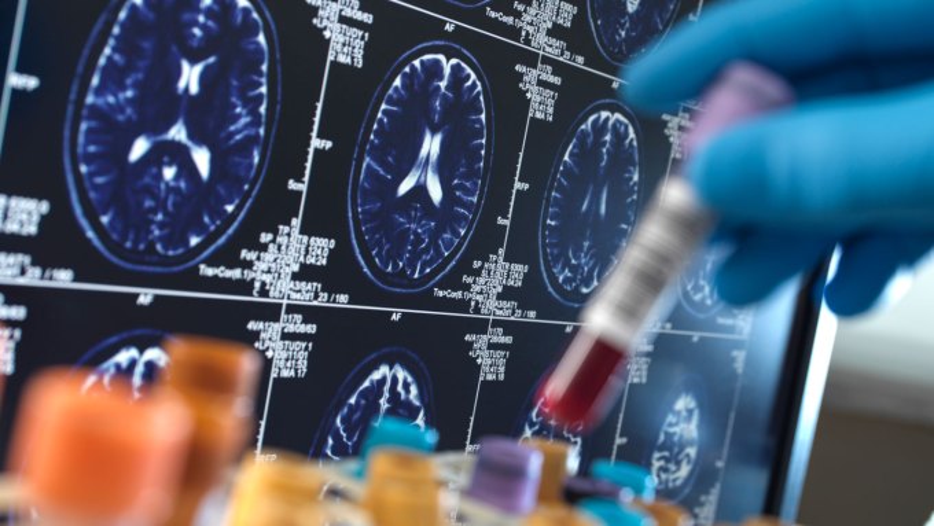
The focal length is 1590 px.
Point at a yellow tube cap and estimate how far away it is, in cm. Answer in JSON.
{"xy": [551, 469], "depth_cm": 36.7}
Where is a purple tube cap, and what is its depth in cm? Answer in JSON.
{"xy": [507, 475], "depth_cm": 34.5}
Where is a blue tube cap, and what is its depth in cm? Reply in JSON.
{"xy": [397, 436], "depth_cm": 36.2}
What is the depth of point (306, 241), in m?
0.46
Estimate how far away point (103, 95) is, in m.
0.40
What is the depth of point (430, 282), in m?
0.51
